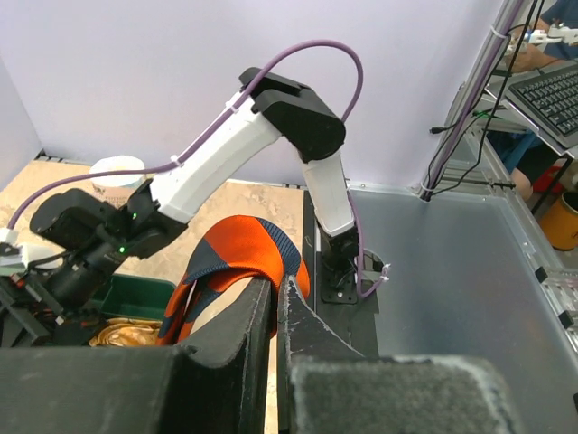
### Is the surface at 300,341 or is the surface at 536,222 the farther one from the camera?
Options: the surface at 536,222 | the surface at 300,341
the surface at 536,222

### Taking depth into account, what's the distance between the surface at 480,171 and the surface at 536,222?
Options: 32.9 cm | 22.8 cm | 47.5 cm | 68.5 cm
22.8 cm

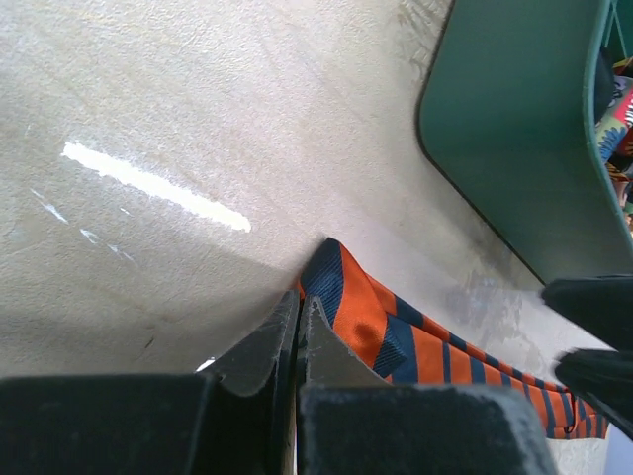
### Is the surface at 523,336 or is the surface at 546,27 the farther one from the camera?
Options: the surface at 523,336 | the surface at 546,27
the surface at 523,336

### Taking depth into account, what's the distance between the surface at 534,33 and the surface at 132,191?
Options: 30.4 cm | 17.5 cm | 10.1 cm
17.5 cm

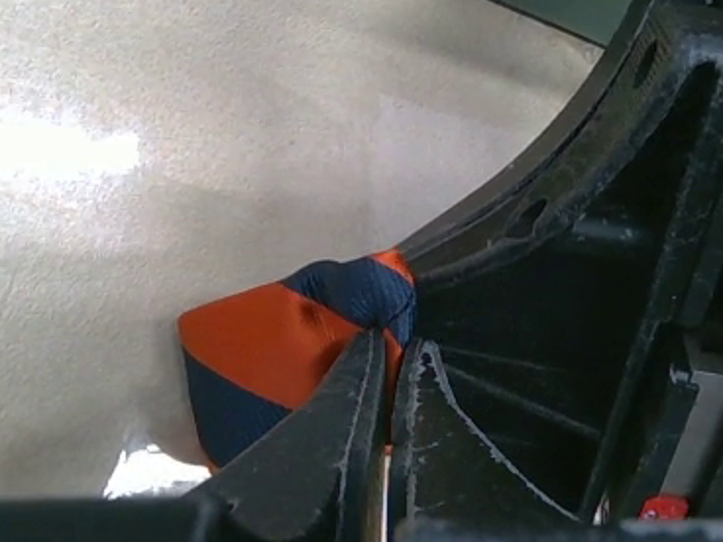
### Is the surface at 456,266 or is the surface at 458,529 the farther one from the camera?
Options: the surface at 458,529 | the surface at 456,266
the surface at 456,266

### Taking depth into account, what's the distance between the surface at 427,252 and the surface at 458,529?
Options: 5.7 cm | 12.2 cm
12.2 cm

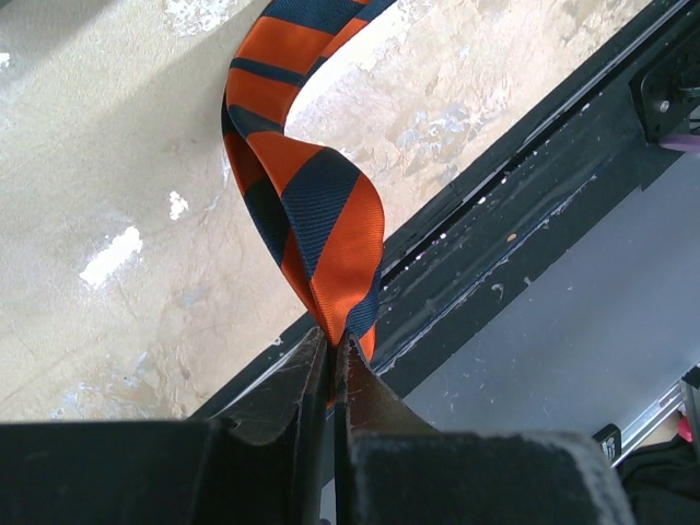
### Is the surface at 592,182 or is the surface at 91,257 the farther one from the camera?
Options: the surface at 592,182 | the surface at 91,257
the surface at 592,182

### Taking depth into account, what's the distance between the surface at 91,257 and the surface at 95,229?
1.7 cm

